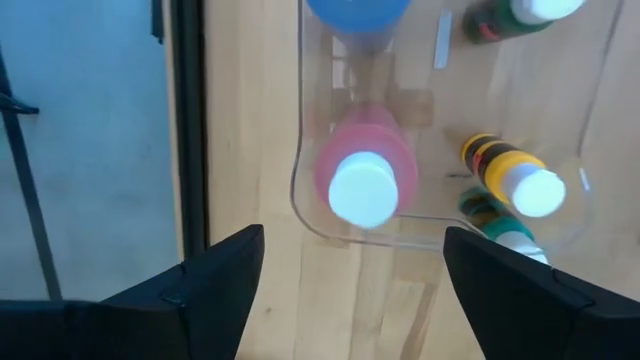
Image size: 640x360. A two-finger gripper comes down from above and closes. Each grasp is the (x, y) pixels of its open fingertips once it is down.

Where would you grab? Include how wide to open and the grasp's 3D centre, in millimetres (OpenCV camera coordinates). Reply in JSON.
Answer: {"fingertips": [[355, 228], [376, 92]], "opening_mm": 66, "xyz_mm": [20, -8, 151]}

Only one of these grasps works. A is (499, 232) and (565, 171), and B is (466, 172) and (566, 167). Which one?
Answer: B

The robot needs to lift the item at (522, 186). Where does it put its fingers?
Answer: [[483, 208], [545, 142]]

